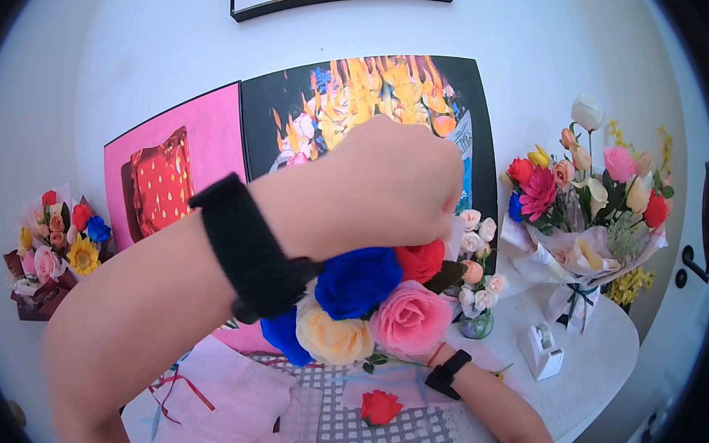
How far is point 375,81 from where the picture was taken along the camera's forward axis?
15.18 inches

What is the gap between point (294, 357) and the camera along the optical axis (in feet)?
0.624

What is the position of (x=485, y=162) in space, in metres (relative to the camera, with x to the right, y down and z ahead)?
(0.254, -0.113, 0.423)

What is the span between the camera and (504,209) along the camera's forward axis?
17.56 inches

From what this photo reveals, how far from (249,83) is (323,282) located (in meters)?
0.404

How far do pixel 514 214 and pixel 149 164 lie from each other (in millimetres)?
736

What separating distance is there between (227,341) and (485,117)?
27.94 inches

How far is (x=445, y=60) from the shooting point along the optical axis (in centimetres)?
38.0

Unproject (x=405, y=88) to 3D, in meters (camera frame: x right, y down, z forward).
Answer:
(0.092, -0.235, 0.390)

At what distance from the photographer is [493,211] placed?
44.2 cm

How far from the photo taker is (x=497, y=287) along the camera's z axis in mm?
386

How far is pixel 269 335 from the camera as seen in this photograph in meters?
0.194

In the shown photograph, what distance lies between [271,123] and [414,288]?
37.1 centimetres

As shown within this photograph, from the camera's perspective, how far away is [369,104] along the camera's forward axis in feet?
1.297

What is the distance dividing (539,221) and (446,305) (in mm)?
358

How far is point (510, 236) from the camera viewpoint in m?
0.406

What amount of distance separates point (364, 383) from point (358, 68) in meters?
0.550

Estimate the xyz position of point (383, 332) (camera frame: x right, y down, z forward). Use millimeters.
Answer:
(20, 74, 154)
